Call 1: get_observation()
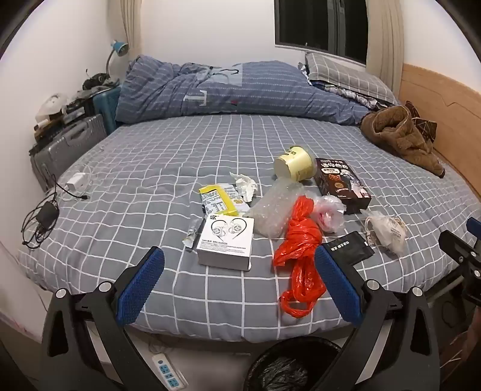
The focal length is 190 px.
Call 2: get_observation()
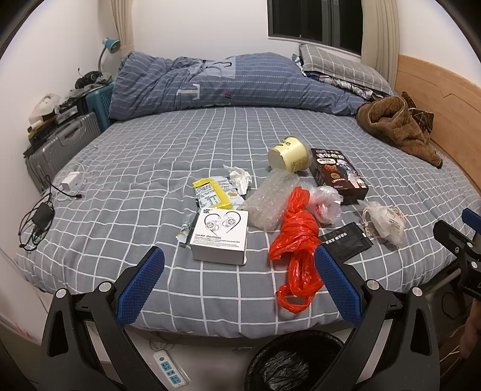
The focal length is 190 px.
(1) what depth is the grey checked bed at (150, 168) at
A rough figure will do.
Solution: 0.44 m
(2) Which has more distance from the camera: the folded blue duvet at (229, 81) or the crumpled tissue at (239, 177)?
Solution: the folded blue duvet
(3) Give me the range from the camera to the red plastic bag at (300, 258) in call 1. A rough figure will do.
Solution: 0.22 m
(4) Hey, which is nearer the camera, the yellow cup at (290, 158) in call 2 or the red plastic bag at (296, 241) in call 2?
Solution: the red plastic bag
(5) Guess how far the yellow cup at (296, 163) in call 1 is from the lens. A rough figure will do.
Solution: 0.37 m
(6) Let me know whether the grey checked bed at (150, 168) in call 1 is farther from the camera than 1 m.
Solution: no
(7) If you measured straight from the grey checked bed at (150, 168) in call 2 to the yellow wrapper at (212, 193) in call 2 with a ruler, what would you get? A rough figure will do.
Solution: 0.21 m
